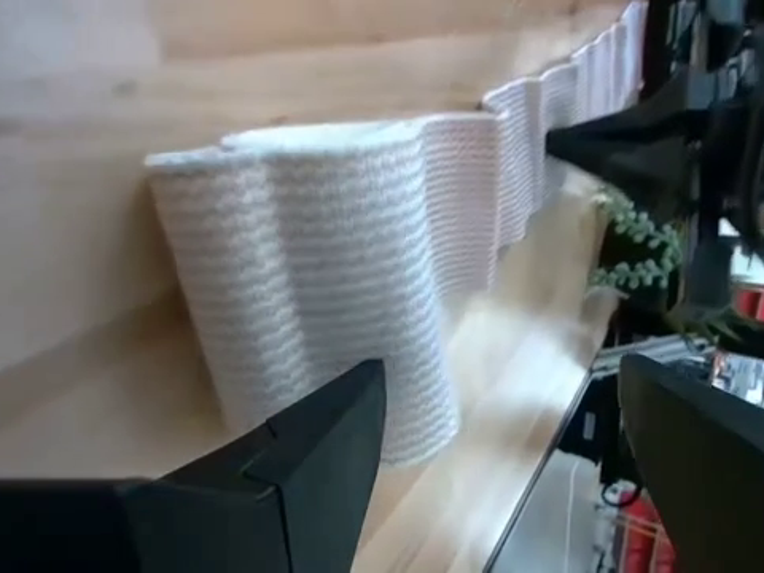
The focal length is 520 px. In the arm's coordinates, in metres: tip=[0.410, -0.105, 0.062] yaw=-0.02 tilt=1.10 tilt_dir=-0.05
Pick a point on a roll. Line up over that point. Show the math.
Roll: at (330, 279)
Where the gripper would land: (406, 355)
Error right in the picture ~ -0.009 m
Error up in the picture ~ 0.020 m
Picture right, in the arm's axes = (cos(yaw), sin(yaw)) = (cos(-0.02), sin(-0.02)) = (1.000, -0.020)
Picture up, in the arm's axes = (-sin(yaw), cos(yaw)) = (0.020, 1.000)
Move = error right * picture right + error up * picture up = -0.009 * (1.000, -0.020) + 0.020 * (0.020, 1.000) = (-0.009, 0.020) m
Target = tip + move = (0.410, -0.105) + (-0.009, 0.020) = (0.401, -0.085) m
Distance to move = sqrt((-0.009)**2 + 0.020**2) = 0.022 m
Already lined up (within 0.02 m)? 0.022 >= 0.02, so no
